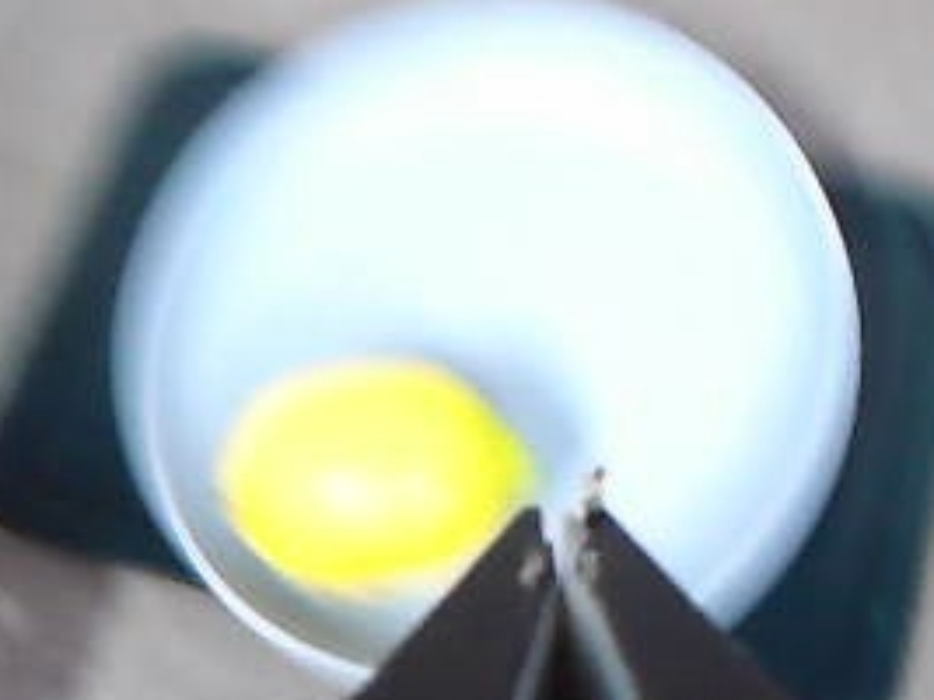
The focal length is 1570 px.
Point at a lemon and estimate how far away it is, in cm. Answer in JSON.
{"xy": [369, 474], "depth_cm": 37.9}
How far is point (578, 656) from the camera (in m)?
0.111
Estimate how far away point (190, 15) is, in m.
0.510
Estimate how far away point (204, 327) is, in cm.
44.3
